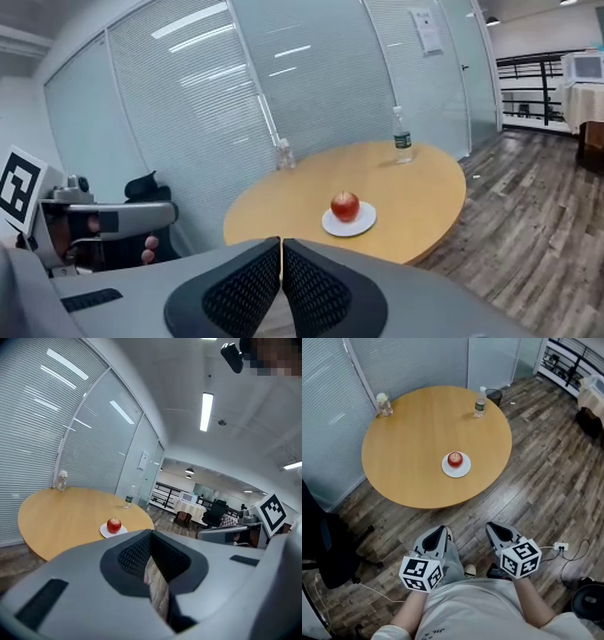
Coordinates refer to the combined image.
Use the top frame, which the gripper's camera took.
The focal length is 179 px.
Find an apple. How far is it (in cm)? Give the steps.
Pixel: (346, 206)
Edge pixels: (345, 191), (345, 222)
Apparent size = 222 − 191 = 31 px
True size ≈ 8.2 cm
Depth = focal length × true size ÷ apparent size = 179 × 8.2 ÷ 31 = 47.3 cm
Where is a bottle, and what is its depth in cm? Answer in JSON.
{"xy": [402, 138], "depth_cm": 62.0}
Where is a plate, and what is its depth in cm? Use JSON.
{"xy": [363, 226], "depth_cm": 41.6}
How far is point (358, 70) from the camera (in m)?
1.296
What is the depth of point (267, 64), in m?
1.223
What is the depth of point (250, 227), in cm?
60.7
